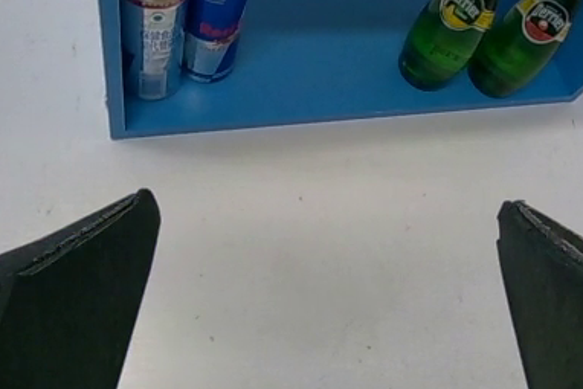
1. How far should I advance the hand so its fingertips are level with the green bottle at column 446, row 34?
Roughly 34.9 centimeters
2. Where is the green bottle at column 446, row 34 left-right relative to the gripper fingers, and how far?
Right 9.0 centimeters
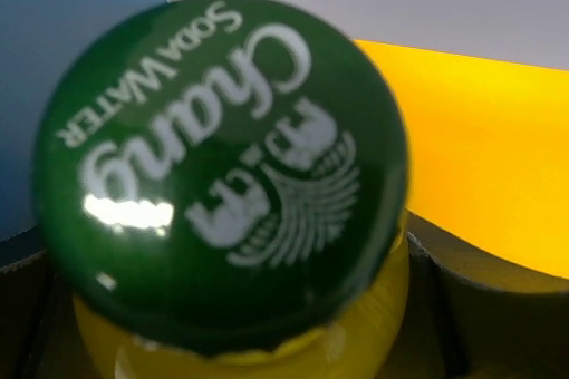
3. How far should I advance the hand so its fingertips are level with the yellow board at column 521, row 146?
Roughly 5.3 centimeters
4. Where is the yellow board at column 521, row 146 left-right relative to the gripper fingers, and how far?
Right 13.1 centimeters
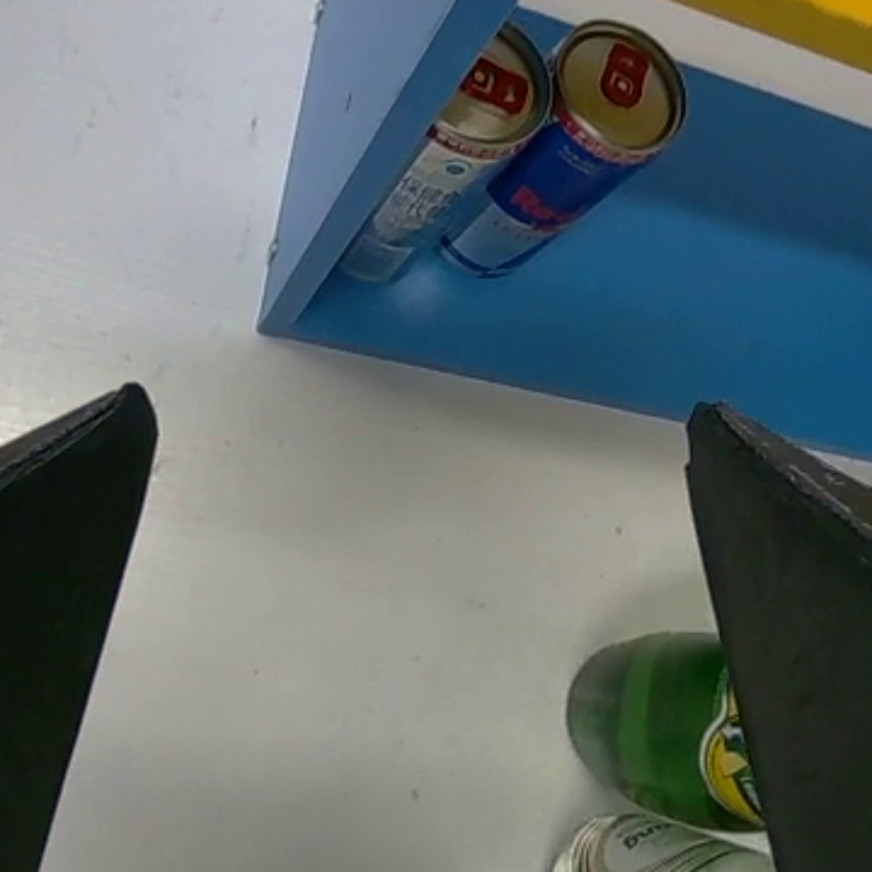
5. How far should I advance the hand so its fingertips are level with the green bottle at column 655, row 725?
Roughly 2.0 centimeters
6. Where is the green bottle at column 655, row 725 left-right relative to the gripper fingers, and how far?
Right 7.9 centimeters
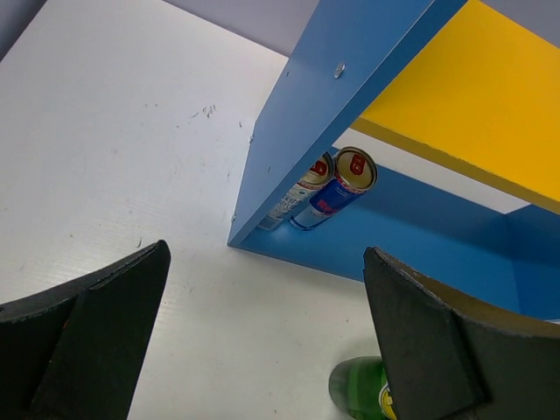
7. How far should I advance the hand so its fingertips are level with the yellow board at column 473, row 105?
Roughly 13.7 centimeters
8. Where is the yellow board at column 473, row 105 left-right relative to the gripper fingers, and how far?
Right 14.6 centimeters
